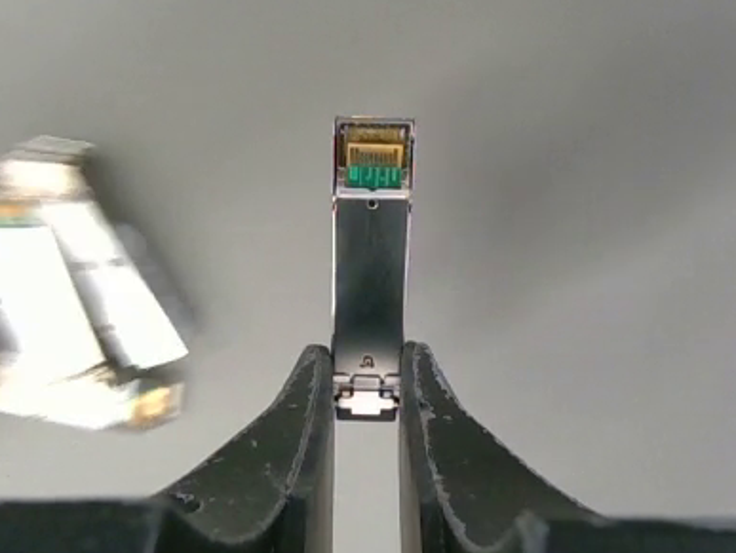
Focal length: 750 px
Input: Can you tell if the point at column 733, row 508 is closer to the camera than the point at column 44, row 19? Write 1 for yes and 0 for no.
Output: 0
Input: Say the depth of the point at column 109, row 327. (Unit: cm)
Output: 17.9 cm
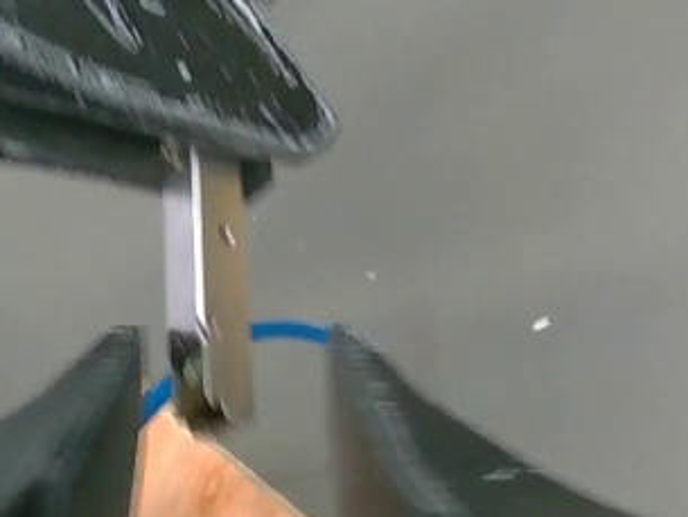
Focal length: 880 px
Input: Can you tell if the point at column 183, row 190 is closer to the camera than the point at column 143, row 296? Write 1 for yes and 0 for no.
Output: 1
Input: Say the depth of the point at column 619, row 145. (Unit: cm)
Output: 42.3 cm
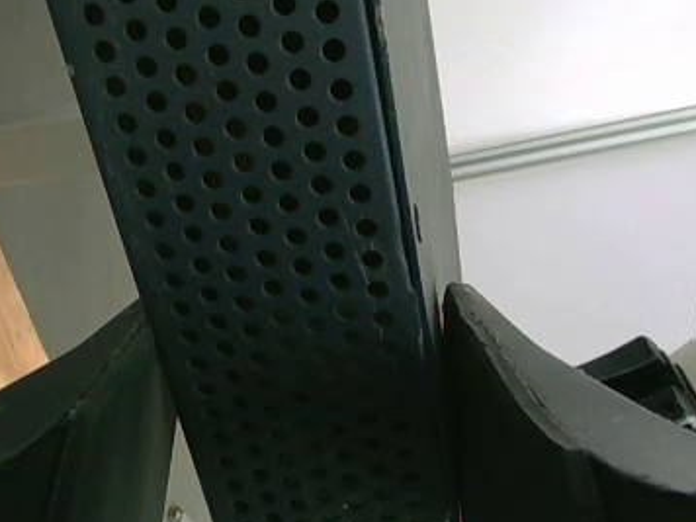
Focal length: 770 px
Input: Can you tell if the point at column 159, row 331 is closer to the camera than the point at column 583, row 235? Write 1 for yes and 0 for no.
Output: 1
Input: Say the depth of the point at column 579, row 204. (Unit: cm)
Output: 106.1 cm
